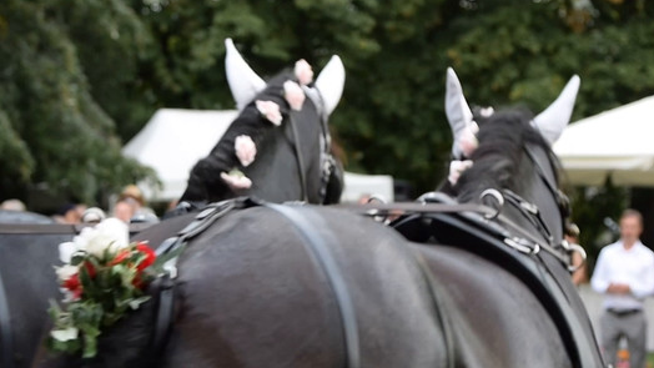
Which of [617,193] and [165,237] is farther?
[617,193]

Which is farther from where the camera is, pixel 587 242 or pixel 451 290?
pixel 587 242

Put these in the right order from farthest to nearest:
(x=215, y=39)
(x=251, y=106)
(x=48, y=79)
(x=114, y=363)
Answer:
1. (x=215, y=39)
2. (x=48, y=79)
3. (x=251, y=106)
4. (x=114, y=363)

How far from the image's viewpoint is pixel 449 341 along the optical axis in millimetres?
3437

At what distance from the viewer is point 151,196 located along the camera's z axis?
17.5 m

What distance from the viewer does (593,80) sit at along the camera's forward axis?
84.4 feet

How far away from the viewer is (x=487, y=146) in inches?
199

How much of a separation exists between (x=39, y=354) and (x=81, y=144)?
14.1 meters

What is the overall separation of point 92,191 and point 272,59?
7.97m

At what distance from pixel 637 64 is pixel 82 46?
411 inches

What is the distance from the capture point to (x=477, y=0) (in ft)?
89.2

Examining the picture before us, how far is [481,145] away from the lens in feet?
16.7

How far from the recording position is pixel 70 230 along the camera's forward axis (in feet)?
14.2

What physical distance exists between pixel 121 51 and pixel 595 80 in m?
9.27

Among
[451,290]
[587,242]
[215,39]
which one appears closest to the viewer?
[451,290]

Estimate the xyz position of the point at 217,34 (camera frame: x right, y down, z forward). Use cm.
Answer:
(-185, -253, 2448)

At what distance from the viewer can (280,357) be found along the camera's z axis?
3174 millimetres

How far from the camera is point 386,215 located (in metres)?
4.40

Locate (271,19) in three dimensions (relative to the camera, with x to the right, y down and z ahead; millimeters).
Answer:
(-959, -2840, 24966)

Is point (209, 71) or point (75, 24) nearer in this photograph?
point (75, 24)

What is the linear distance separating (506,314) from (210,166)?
1222mm

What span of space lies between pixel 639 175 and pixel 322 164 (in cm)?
1147

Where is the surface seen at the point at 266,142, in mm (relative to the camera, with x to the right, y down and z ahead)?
(-202, -137, 4809)
